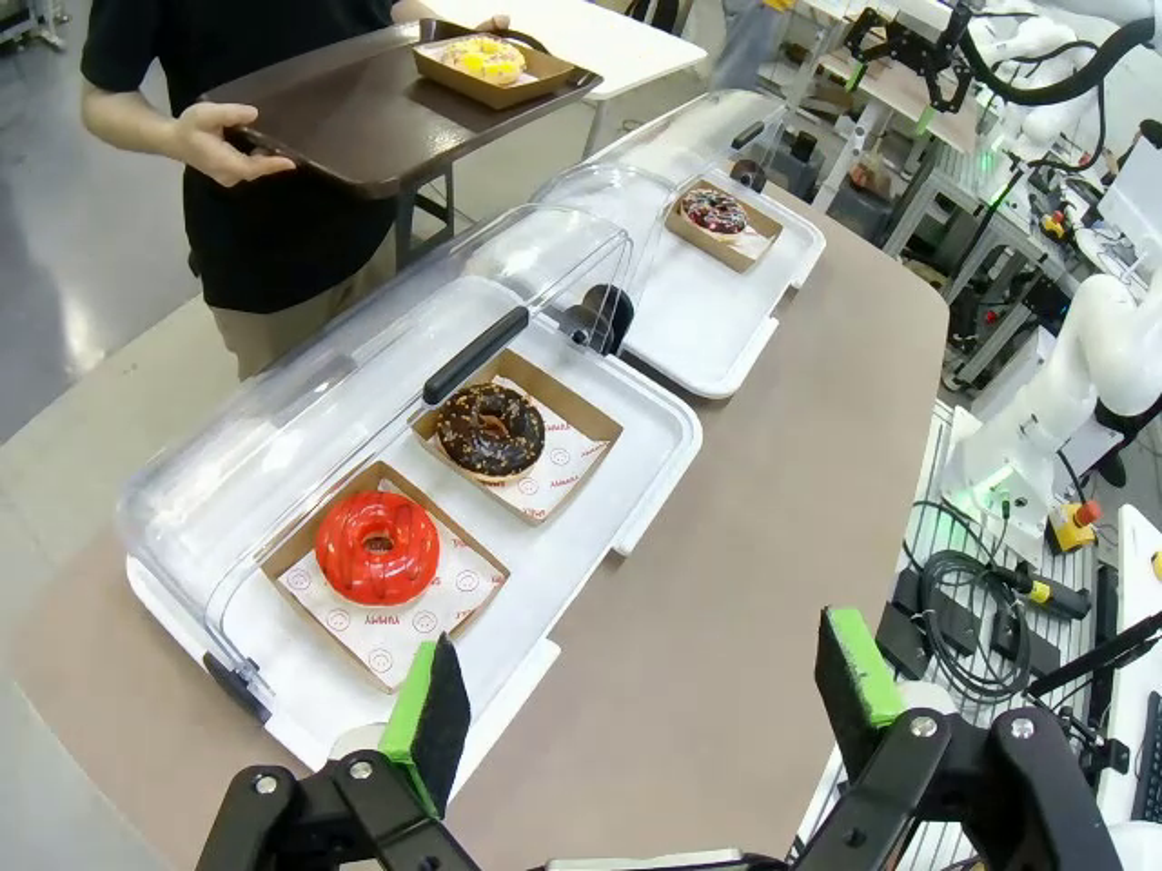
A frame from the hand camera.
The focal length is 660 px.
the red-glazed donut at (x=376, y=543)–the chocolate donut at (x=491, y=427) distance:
15.5cm
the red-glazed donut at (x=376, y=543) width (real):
9.3cm
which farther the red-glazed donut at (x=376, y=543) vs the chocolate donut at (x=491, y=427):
the chocolate donut
